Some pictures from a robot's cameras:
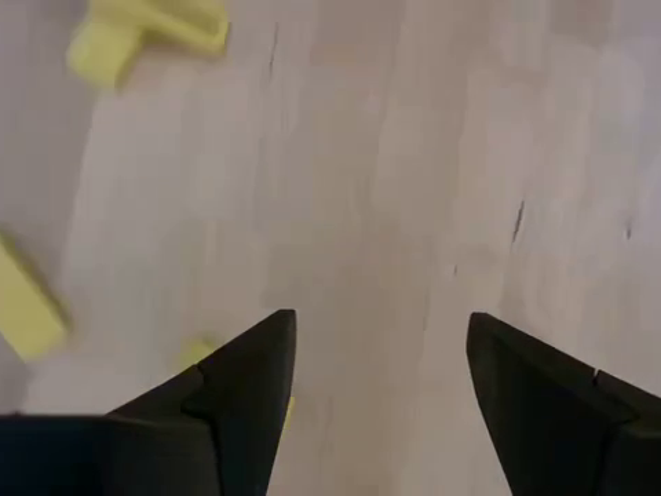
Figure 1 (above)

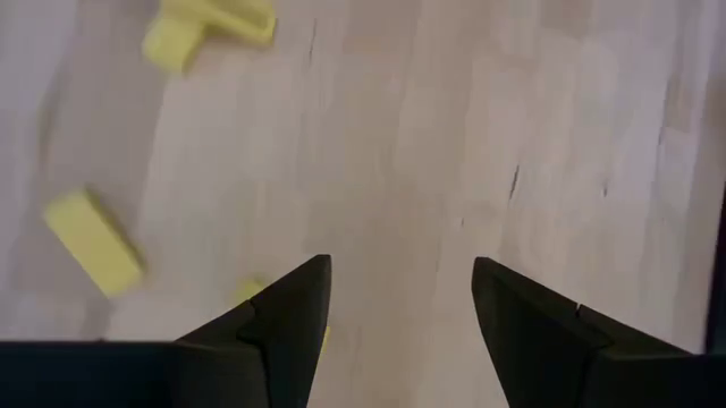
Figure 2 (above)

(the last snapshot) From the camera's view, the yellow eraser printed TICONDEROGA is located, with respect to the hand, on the left.
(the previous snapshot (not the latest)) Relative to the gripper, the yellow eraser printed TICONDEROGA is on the left.
